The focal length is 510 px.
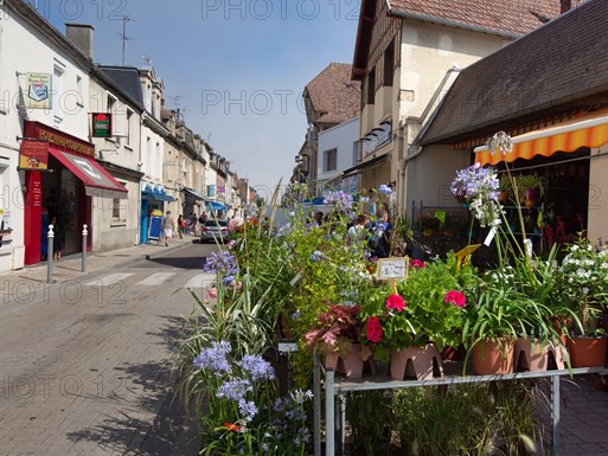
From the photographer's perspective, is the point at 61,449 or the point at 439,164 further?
the point at 439,164

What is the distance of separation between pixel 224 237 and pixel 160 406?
1.77 metres

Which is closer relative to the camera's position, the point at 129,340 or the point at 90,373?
the point at 90,373

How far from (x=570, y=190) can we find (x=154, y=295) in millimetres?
8018

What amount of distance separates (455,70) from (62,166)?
41.2ft

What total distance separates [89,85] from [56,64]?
2740mm

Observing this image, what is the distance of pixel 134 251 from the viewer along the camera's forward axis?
68.3 ft

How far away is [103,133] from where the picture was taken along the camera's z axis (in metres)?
17.7

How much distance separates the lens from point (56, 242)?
16499 millimetres

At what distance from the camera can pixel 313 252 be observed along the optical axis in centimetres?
351

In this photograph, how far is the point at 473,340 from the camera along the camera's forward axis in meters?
2.62

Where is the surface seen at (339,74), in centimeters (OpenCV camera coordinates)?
(272, -1173, 3894)

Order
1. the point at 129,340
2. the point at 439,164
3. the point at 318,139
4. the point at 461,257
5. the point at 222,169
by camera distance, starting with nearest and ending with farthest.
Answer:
the point at 461,257
the point at 129,340
the point at 439,164
the point at 318,139
the point at 222,169

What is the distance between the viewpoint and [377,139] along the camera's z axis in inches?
648

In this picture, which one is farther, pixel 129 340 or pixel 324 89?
pixel 324 89

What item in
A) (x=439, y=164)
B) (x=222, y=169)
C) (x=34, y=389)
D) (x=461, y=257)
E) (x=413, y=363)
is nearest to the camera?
(x=413, y=363)

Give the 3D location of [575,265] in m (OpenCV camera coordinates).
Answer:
(1.51, 0.21, 2.80)

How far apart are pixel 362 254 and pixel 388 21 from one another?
523 inches

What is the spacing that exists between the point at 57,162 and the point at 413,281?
1616 cm

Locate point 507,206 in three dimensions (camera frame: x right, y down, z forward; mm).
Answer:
(3584, -374, 8900)

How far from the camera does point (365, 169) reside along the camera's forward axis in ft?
57.6

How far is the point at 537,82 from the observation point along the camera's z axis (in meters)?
8.07

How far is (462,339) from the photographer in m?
2.58
